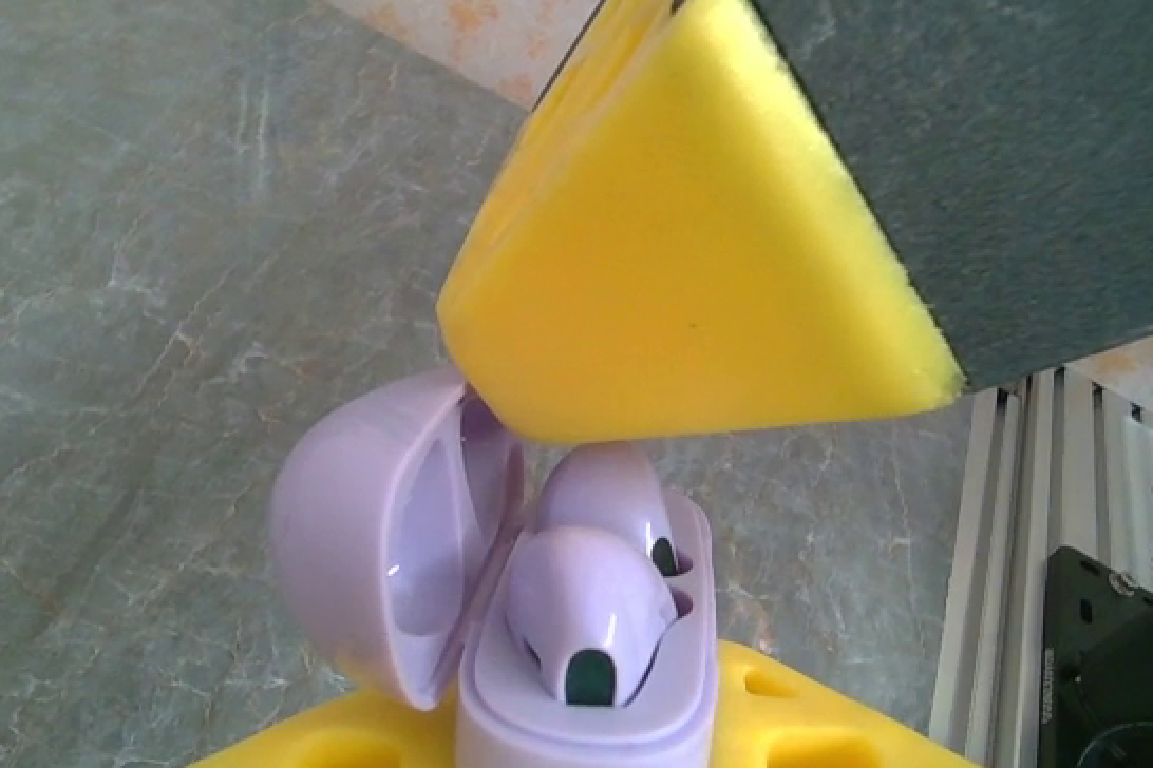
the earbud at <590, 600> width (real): 13 mm.
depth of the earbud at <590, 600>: 61 mm.
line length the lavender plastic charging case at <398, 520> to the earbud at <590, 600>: 15 mm.
